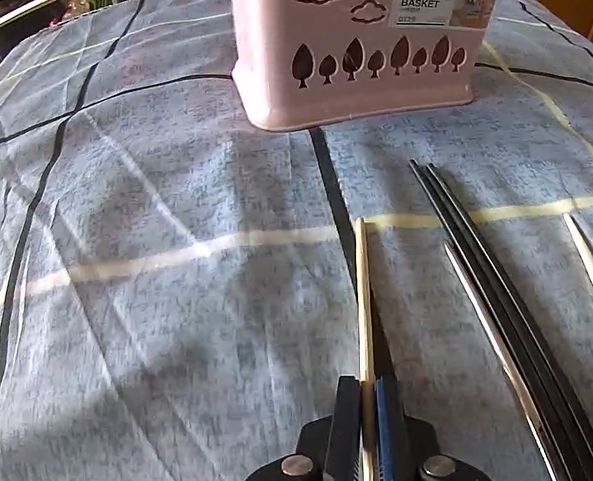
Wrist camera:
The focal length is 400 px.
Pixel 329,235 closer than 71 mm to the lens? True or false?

False

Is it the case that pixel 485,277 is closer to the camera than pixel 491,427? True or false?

False

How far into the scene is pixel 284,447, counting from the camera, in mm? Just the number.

112

